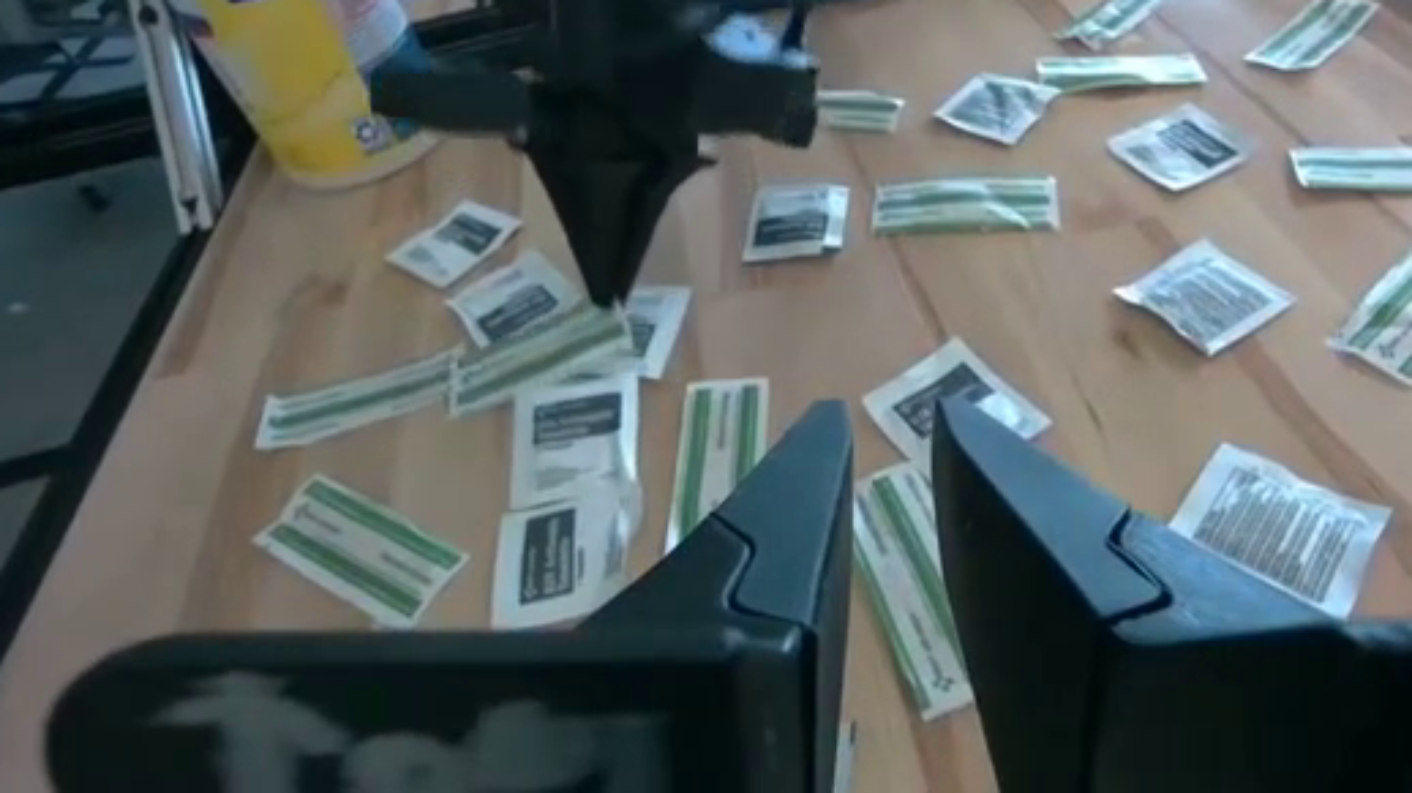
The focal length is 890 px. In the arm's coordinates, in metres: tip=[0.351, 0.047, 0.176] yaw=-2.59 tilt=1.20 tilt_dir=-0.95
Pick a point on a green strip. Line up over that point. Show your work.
Green strip: at (323, 491)
Where the gripper would land: below the image
Error right in the image: about -0.254 m
Error up in the image: about 0.146 m
Image right, in the arm's axes = (cos(yaw), sin(yaw)) = (cos(-2.59), sin(-2.59)) = (-0.852, -0.524)
Image up, in the arm's axes = (-sin(yaw), cos(yaw)) = (0.524, -0.852)
Move = error right * image right + error up * image up = -0.254 * (-0.852, -0.524) + 0.146 * (0.524, -0.852) = (0.293, 0.009) m
Target = tip + move = (0.351, 0.047) + (0.293, 0.009) = (0.644, 0.056) m
Distance to move = sqrt(0.293^2 + 0.009^2) = 0.293 m
Lined up before the move (within 0.02 m)? 0.293 >= 0.02, so no
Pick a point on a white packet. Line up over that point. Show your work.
White packet: at (1206, 292)
Where the gripper would land: below the image
Error right in the image: about 0.116 m
Error up in the image: about 0.209 m
Image right, in the arm's axes = (cos(yaw), sin(yaw)) = (cos(-2.59), sin(-2.59)) = (-0.852, -0.524)
Image up, in the arm's axes = (-sin(yaw), cos(yaw)) = (0.524, -0.852)
Move = error right * image right + error up * image up = 0.116 * (-0.852, -0.524) + 0.209 * (0.524, -0.852) = (0.011, -0.239) m
Target = tip + move = (0.351, 0.047) + (0.011, -0.239) = (0.362, -0.192) m
Distance to move = sqrt(0.011^2 + (-0.239)^2) = 0.239 m
Lined up before the move (within 0.02 m)? 0.239 >= 0.02, so no
